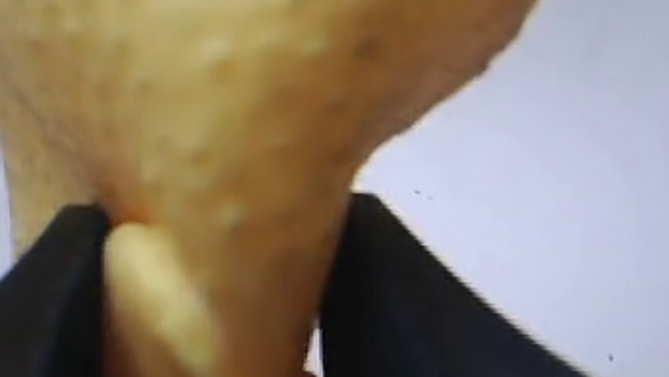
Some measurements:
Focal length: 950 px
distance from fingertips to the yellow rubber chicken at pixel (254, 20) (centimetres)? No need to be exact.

approximately 5 centimetres

